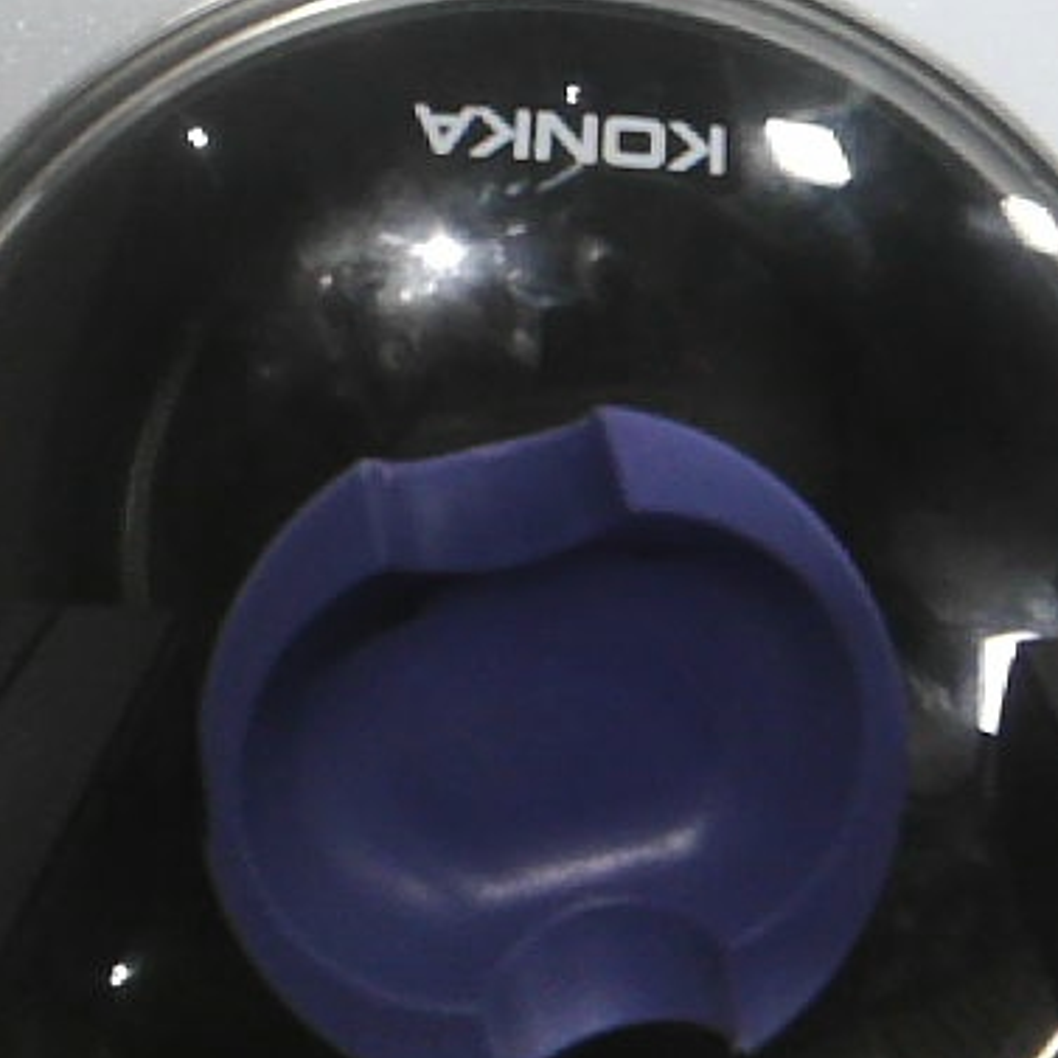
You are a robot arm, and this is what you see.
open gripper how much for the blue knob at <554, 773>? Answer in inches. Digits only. 2.3
